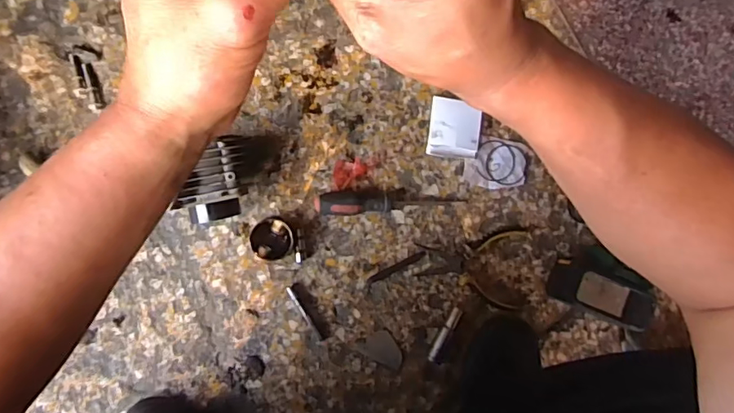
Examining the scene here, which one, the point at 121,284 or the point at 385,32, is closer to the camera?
the point at 385,32

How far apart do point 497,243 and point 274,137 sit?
12.64 inches

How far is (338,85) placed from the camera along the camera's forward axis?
66.7 cm

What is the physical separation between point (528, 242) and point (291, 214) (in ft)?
1.025

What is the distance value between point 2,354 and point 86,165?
0.296 ft

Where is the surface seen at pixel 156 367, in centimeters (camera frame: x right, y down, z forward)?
(-25.8, 19.7, 63.6)

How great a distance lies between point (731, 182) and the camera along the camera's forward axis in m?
0.270

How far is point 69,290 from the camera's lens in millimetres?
240

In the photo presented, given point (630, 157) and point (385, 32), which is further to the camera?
point (630, 157)

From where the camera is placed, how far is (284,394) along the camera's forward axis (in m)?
0.655

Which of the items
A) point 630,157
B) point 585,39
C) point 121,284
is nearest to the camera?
point 630,157

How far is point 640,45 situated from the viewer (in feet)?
2.324

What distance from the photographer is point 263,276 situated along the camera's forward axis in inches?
25.72

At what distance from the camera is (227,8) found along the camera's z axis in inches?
8.12

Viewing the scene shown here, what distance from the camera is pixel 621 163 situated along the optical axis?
0.873 feet

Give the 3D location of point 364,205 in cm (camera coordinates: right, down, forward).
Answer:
(-0.4, -0.2, 64.5)

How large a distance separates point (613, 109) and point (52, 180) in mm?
265

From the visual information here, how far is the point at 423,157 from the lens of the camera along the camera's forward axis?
678 millimetres

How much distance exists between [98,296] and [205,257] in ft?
1.271

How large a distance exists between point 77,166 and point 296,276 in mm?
445

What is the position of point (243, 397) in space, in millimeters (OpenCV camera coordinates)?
(-154, 237, 649)

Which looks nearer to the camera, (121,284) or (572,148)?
(572,148)

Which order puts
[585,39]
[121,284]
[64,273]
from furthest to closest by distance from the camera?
[585,39]
[121,284]
[64,273]
